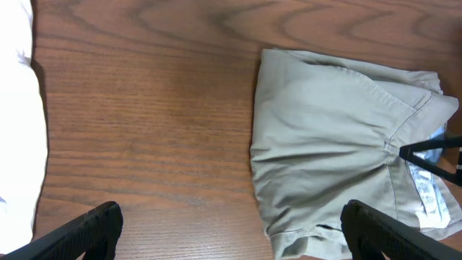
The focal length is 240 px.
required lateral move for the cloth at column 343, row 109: Right
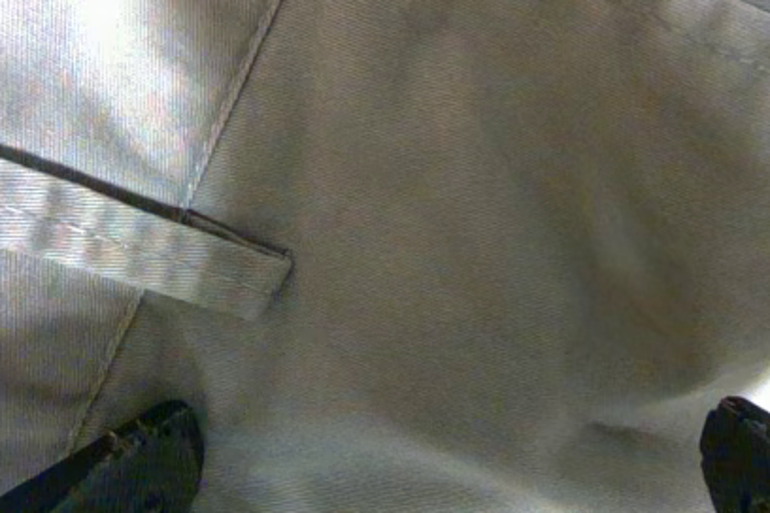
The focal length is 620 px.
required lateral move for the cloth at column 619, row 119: Right
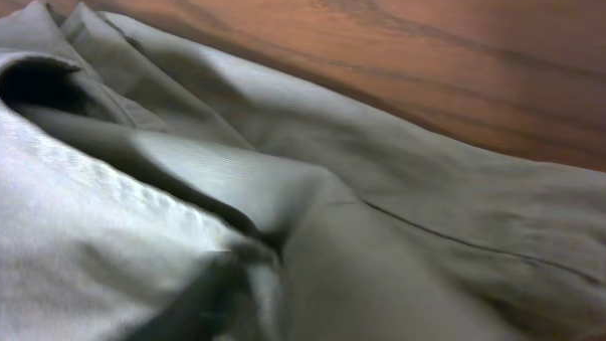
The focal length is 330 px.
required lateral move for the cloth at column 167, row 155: Left
